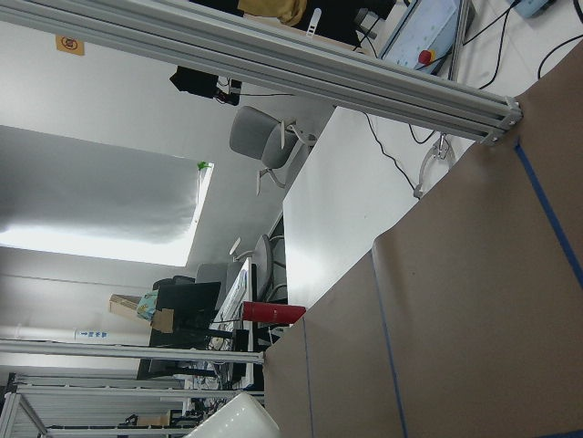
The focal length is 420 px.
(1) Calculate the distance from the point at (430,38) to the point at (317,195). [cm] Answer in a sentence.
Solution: My estimate is 71.0 cm.
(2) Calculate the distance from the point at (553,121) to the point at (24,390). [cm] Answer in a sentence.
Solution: My estimate is 208.2 cm.
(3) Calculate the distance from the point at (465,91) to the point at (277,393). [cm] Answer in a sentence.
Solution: My estimate is 109.9 cm.
